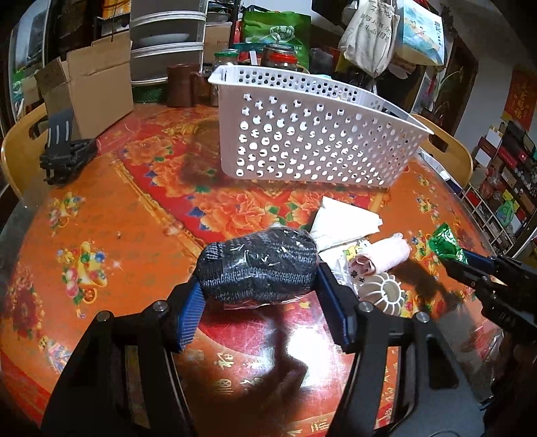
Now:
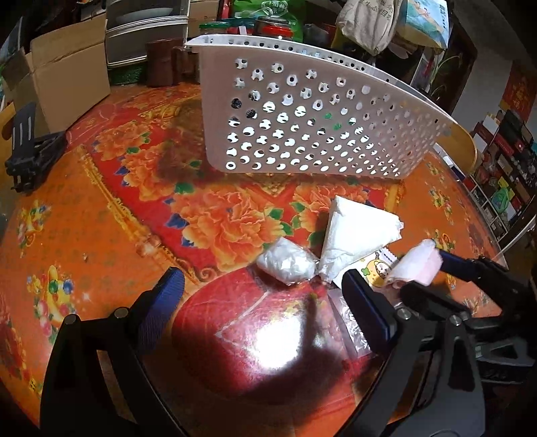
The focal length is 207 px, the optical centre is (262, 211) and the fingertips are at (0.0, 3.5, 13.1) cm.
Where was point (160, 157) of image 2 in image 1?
[183, 165]
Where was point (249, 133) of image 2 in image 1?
[254, 148]
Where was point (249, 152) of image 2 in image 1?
[254, 163]
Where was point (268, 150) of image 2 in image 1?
[268, 161]
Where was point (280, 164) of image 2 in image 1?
[278, 172]
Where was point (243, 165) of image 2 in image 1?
[249, 173]
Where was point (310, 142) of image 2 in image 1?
[300, 155]
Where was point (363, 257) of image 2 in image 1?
[345, 243]
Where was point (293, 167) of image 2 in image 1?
[288, 175]
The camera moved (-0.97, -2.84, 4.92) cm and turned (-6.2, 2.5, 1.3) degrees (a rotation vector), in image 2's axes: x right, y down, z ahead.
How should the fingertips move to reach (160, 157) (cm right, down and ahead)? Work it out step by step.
Same point in image 1: (183, 165)
Lens distortion: too large to triangulate
Depth ~ 20.6 cm
Right of the camera ~ -11.4 cm
Down from the camera ~ -6.1 cm
Offset = (right, down, depth) - fingertips = (-11.4, -6.1, 20.6) - (0.0, 3.5, 13.1) = (-11.4, -9.6, 7.5) cm
Between the fingers? no
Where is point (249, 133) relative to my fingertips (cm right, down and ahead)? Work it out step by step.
Same point in image 1: (254, 148)
Lens distortion: too large to triangulate
Depth ~ 15.1 cm
Right of the camera ~ -1.0 cm
Down from the camera ~ -6.0 cm
Offset = (right, down, depth) - fingertips = (-1.0, -6.0, 15.1) - (0.0, 3.5, 13.1) = (-1.0, -9.5, 2.0) cm
Between the fingers? no
